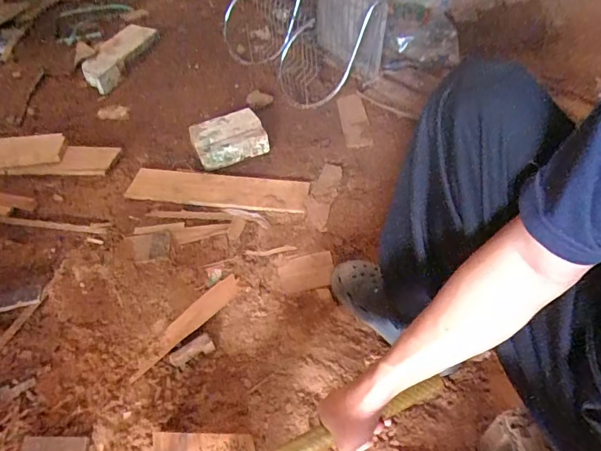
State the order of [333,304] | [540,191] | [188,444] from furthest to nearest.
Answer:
[333,304], [188,444], [540,191]

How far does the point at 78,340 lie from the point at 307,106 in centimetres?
84.9

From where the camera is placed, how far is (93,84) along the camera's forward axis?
1335mm

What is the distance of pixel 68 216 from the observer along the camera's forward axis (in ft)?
3.196

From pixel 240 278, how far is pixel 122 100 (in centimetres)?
86.3

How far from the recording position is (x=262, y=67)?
1.458m

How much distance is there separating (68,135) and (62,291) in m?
0.689

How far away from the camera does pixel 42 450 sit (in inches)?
22.73

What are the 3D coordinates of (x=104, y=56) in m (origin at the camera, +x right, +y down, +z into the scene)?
(-0.669, -0.579, 1.430)

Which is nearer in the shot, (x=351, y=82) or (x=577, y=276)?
(x=577, y=276)

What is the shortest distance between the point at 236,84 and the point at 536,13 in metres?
1.331

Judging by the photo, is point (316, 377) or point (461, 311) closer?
point (461, 311)

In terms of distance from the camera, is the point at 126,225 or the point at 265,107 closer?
the point at 126,225

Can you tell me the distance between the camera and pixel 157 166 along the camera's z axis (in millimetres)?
1106

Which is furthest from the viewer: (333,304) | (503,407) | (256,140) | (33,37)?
(33,37)

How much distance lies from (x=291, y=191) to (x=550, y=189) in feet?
2.182

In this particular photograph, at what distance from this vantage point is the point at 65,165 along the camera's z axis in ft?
3.309

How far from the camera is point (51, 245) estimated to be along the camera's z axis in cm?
88.8

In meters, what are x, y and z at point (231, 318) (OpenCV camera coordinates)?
(-0.124, 0.165, 0.746)

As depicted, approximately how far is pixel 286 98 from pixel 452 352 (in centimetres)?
97.6

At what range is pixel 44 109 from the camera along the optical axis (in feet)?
4.107

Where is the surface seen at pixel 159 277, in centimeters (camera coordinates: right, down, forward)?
(-27.5, 10.1, 81.8)

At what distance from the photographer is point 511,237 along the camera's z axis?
378 mm
